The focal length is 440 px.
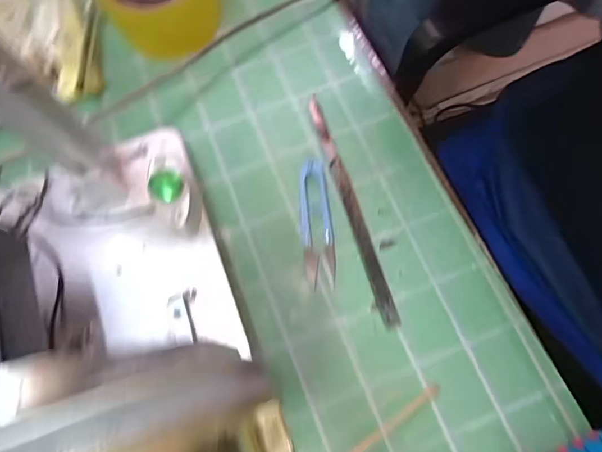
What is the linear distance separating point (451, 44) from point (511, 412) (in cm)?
34.8

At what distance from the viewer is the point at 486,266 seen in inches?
12.83

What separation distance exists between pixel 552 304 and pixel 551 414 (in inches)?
4.21

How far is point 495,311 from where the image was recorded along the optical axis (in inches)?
12.34

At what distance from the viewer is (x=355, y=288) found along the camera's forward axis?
330mm

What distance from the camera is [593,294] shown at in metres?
0.343

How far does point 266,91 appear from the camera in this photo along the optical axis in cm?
39.1

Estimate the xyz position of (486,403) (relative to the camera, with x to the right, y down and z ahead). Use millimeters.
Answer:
(129, 123, 300)

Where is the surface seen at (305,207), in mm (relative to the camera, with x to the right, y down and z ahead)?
(4, -15, 346)

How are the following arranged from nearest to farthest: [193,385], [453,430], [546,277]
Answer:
[193,385] < [453,430] < [546,277]

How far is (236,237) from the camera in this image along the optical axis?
34.6cm

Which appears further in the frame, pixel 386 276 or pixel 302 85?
pixel 302 85

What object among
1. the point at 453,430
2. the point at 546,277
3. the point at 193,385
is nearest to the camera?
the point at 193,385

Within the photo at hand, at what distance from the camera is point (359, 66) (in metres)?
0.388

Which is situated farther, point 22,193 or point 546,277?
point 546,277

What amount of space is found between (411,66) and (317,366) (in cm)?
32.3

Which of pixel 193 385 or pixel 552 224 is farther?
pixel 552 224

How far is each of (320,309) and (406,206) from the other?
10.6 cm

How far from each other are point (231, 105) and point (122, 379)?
0.980ft

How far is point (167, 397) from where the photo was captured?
0.424 feet

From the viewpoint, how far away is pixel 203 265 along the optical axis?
32.7cm

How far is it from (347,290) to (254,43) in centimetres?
24.1

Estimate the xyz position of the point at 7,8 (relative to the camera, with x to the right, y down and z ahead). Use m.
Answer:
(-0.277, -0.206, 0.426)
